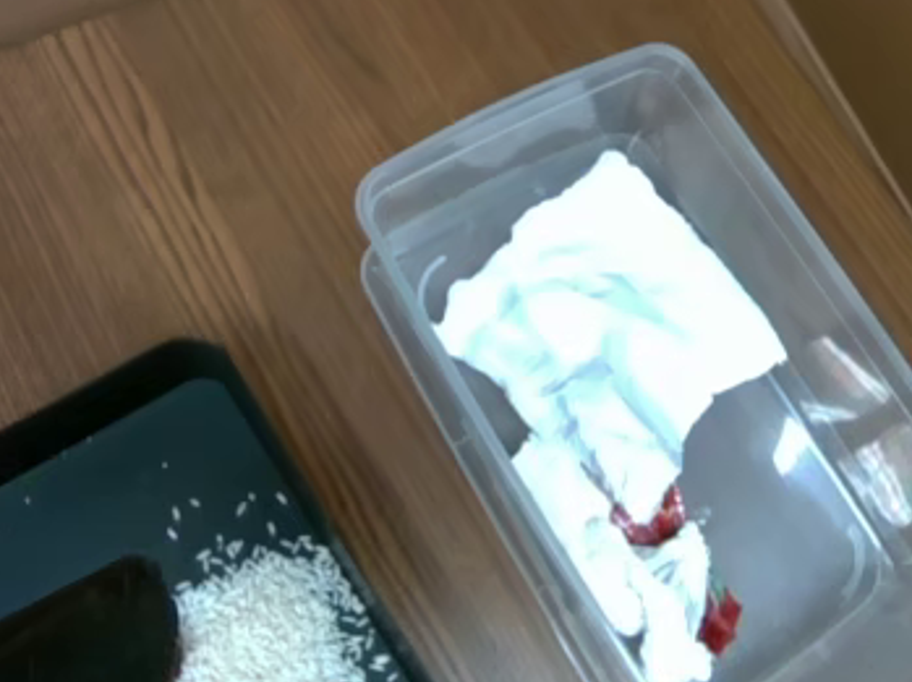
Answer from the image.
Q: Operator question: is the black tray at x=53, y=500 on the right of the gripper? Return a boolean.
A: False
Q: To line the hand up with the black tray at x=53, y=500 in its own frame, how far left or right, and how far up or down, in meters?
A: Move the gripper 0.25 m left and 0.18 m down.
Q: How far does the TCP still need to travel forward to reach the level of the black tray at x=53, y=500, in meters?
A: The black tray at x=53, y=500 is 0.24 m ahead.
